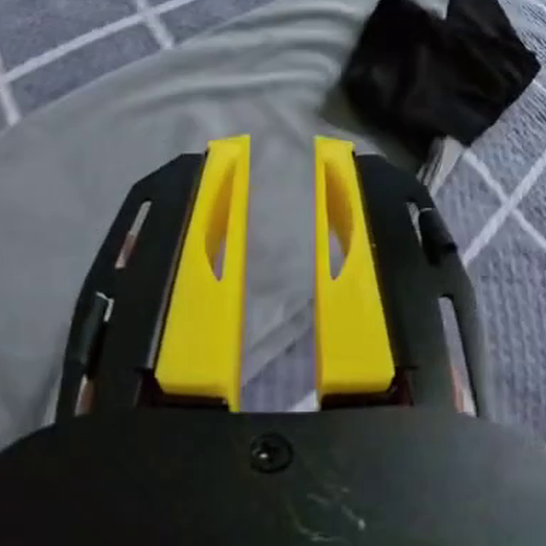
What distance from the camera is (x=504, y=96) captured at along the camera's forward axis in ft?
1.115

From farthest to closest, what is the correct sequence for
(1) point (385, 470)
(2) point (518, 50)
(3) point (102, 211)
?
(2) point (518, 50) > (3) point (102, 211) > (1) point (385, 470)

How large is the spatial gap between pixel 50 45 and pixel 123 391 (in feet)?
1.260

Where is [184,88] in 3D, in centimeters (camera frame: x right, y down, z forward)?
(-8.1, -15.7, 31.6)

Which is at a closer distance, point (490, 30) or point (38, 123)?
point (38, 123)

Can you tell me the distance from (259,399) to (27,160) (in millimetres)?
259

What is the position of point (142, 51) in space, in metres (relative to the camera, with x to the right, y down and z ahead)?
(-0.129, -0.200, 0.320)

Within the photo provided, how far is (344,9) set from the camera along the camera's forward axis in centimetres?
35.6

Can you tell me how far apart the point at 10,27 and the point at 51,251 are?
0.248 metres

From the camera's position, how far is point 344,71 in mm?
340

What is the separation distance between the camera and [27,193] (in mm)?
282

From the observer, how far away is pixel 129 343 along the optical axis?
73 millimetres

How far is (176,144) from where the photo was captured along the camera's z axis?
304mm

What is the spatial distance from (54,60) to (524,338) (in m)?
0.496

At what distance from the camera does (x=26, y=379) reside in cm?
26.4

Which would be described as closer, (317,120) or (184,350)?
(184,350)

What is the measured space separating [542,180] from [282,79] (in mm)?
285

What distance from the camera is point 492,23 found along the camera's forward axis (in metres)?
0.360

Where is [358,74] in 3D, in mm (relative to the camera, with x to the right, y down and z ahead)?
(80, -181, 328)

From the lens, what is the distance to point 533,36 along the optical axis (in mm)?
384

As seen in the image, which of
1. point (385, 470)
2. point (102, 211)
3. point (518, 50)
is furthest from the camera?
point (518, 50)

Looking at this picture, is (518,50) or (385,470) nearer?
(385,470)
